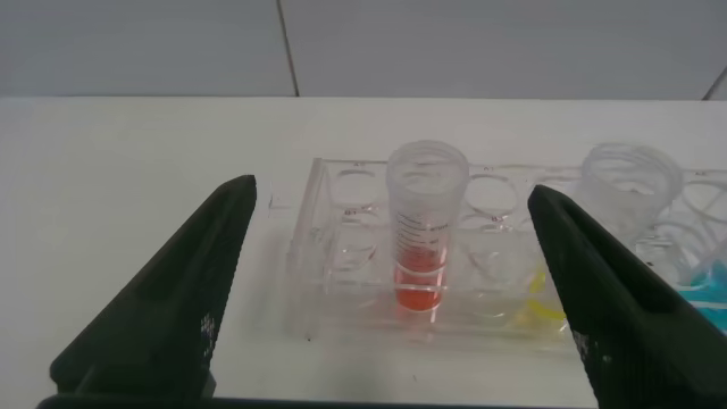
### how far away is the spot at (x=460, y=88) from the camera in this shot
Around 14.6 inches.

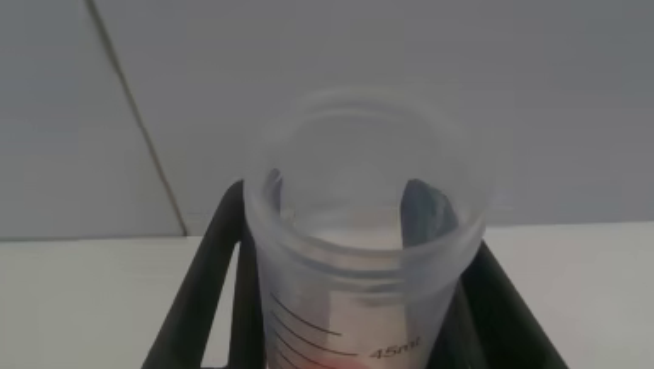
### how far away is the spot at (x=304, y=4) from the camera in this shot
Around 12.0 inches.

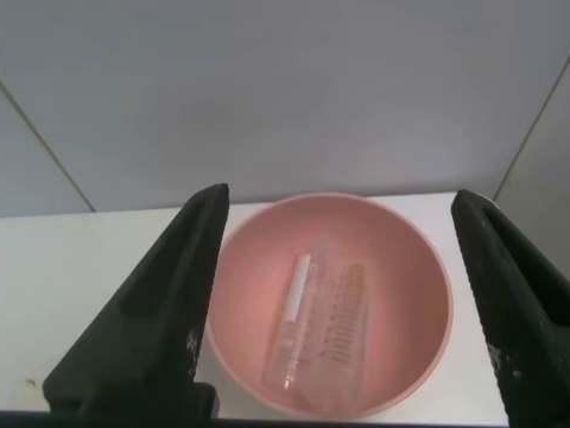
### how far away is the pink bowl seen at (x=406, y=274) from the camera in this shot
Around 10.1 inches.

